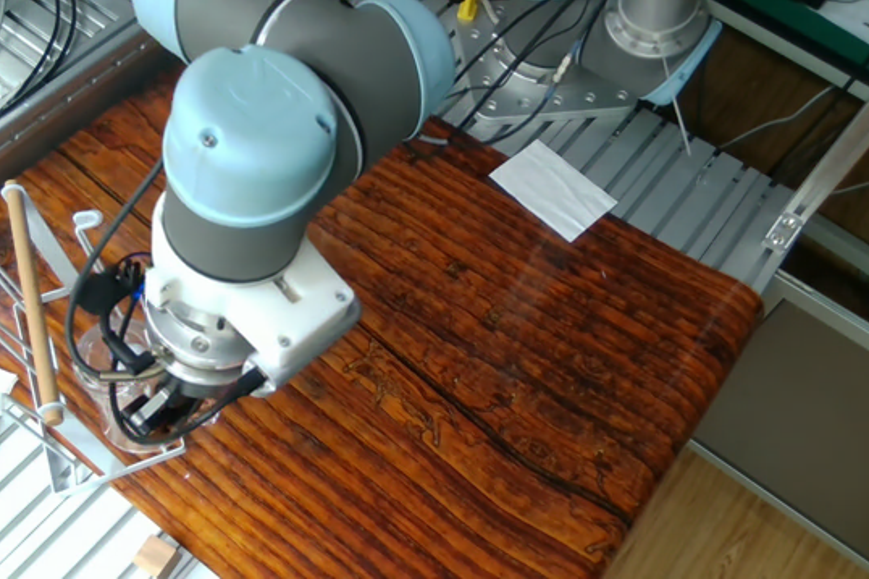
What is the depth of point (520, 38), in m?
0.971
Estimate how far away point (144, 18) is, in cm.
44.4
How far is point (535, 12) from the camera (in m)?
0.925
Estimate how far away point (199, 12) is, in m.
0.419
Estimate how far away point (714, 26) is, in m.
0.862
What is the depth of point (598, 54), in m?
0.912
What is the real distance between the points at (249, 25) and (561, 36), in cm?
61.7
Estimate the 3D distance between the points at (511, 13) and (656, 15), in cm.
23.5
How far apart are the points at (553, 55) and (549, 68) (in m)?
0.023
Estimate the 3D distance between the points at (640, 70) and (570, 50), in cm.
9.8
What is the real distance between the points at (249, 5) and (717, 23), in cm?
66.5
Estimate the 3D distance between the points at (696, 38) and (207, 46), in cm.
62.6
